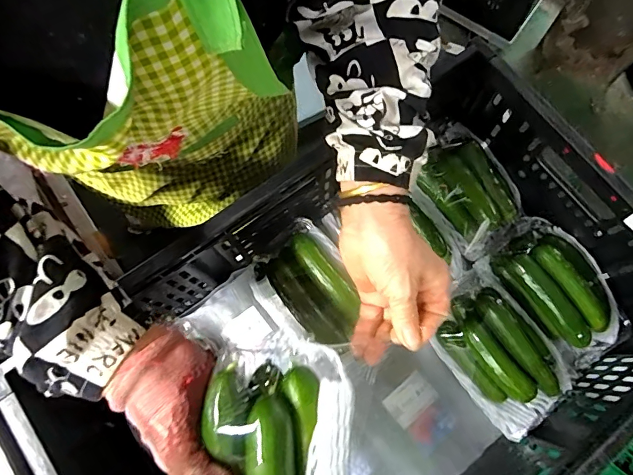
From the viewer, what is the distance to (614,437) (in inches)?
13.62

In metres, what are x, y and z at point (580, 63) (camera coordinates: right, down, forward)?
(0.887, -0.582, 1.358)

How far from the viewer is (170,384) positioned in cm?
30.6

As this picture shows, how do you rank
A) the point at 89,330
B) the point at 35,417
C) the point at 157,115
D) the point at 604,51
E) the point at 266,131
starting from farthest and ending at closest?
1. the point at 604,51
2. the point at 266,131
3. the point at 35,417
4. the point at 89,330
5. the point at 157,115

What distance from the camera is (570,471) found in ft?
1.135

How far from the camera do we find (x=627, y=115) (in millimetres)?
1365

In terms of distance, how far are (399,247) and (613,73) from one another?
146.0 centimetres

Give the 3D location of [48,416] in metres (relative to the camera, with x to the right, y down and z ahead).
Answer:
(-0.237, 0.159, 0.389)

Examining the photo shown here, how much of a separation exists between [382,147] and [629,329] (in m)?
0.408

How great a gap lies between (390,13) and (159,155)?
0.705 feet

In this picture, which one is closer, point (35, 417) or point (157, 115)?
point (157, 115)

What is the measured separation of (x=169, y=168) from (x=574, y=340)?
1.704 ft

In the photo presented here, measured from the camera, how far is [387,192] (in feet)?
1.058

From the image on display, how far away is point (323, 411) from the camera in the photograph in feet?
0.974

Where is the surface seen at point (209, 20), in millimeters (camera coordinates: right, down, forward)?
(-49, -100, 197)

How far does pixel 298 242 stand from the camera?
0.497 metres

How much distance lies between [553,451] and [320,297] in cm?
27.6

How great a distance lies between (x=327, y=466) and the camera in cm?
28.8

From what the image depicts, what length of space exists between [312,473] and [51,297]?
0.211 meters

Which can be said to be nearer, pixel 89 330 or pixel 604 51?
pixel 89 330

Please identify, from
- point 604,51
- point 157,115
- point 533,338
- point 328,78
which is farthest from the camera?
point 604,51

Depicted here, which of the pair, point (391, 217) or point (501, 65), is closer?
point (391, 217)

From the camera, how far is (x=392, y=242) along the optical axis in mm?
319
